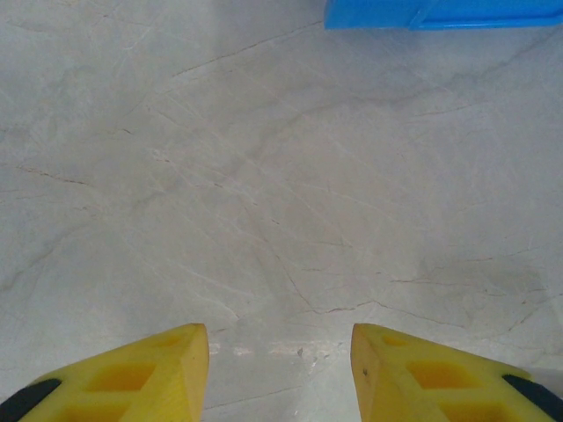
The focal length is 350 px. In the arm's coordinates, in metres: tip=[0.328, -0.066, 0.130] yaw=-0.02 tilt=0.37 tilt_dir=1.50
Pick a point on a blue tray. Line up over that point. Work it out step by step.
Blue tray: at (343, 13)
Going straight down, the gripper lands at: (274, 256)
Gap right in the picture: about 0.029 m
Gap up in the picture: about 0.114 m
Picture right, in the arm's axes = (cos(yaw), sin(yaw)) = (cos(-0.02), sin(-0.02)) = (1.000, -0.020)
Picture up, in the arm's axes = (-sin(yaw), cos(yaw)) = (0.020, 1.000)
Move = gap right * picture right + gap up * picture up = 0.029 * (1.000, -0.020) + 0.114 * (0.020, 1.000) = (0.031, 0.113) m
New position = tip + move = (0.328, -0.066) + (0.031, 0.113) = (0.359, 0.047) m
Length of the move = sqrt(0.031^2 + 0.113^2) = 0.117 m
Lined up to begin with (within 0.02 m)? 0.117 >= 0.02, so no
